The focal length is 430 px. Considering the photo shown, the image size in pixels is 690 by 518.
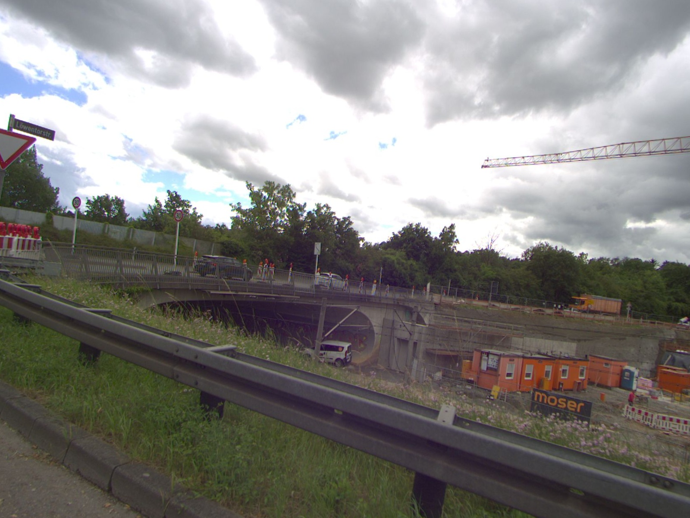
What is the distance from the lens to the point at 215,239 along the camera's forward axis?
4285 centimetres

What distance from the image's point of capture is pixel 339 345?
115ft

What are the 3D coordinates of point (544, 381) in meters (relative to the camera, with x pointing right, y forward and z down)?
(16.44, 34.15, 9.74)

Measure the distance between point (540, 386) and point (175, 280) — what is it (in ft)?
97.6

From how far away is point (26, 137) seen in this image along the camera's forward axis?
888 cm

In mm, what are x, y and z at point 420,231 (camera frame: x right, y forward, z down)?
(12399, 69377, -4385)

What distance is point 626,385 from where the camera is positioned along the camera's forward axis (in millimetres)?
42870

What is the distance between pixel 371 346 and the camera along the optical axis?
3789 cm

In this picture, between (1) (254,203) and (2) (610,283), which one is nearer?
(1) (254,203)

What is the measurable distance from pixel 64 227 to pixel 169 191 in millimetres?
38182

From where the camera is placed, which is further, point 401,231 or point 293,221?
point 401,231

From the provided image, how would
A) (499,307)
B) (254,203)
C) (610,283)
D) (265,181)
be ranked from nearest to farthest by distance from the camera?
(254,203), (265,181), (499,307), (610,283)

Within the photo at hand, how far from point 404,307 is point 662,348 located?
44696 millimetres

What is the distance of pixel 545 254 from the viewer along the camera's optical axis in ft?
243

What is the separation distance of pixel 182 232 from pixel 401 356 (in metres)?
23.2

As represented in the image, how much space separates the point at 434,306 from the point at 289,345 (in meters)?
15.1

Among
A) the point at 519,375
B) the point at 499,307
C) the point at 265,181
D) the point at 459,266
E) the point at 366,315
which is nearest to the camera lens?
the point at 519,375

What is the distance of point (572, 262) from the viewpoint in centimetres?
7167

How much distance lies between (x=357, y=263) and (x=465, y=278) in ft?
64.7

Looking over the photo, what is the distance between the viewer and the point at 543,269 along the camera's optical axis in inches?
2973

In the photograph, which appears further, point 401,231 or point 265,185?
point 401,231

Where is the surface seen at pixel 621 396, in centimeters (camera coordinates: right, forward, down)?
(2636, 3917, 1263)

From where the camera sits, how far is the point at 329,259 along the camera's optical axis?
5330 cm
